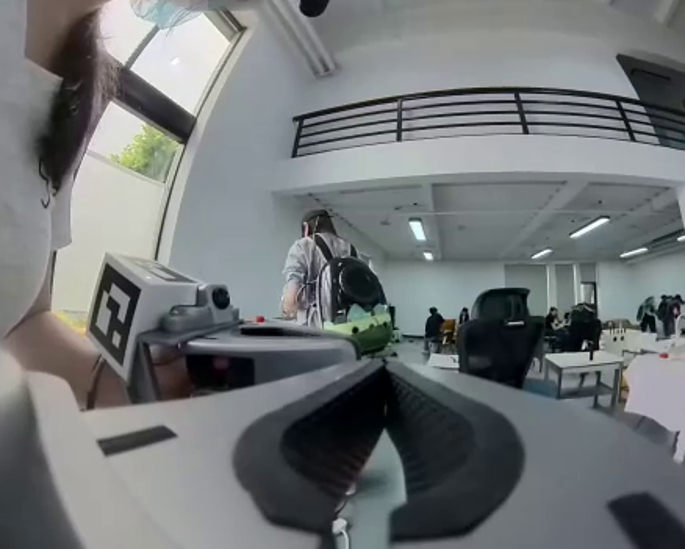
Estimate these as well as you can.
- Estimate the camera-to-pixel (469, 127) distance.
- 2.11 m.
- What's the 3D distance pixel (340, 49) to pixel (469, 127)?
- The distance is about 2.58 m.
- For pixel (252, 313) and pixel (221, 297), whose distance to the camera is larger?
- Pixel (252, 313) is farther.
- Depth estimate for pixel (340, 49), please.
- 2.85 m from the camera.
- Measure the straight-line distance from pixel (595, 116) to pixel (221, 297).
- approx 3.84 m
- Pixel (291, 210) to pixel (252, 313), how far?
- Straight line: 1.44 m.
